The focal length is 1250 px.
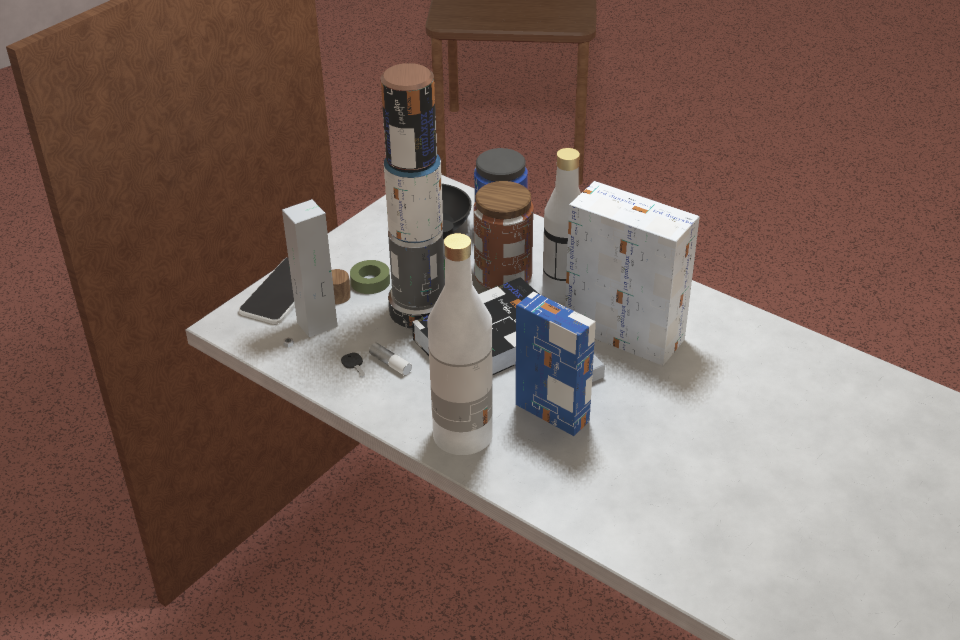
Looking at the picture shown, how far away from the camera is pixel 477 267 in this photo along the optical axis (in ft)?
5.955

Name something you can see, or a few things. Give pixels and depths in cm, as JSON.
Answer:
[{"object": "key", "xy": [353, 362], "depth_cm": 170.0}, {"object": "box", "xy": [310, 267], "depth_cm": 167.8}]

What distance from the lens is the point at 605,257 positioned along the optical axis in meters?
1.642

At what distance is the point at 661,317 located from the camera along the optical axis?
5.393 feet

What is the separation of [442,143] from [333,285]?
1.705 metres

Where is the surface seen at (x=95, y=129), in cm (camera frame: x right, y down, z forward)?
(-55.1, -27.3, 179.7)

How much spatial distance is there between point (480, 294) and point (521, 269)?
0.078 metres

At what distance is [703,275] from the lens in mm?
3151

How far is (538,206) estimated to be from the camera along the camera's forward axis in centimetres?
339.7

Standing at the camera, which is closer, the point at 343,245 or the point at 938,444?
the point at 938,444

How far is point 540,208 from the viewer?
339.0cm

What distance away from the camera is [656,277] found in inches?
63.41

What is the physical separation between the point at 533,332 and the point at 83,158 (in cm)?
73.0

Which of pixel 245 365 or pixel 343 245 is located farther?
pixel 343 245

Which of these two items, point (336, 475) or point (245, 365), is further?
point (336, 475)

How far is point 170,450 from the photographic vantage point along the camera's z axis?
7.237ft

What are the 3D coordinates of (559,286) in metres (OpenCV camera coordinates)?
(0.113, -0.048, 1.781)

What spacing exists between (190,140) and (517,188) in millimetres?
544
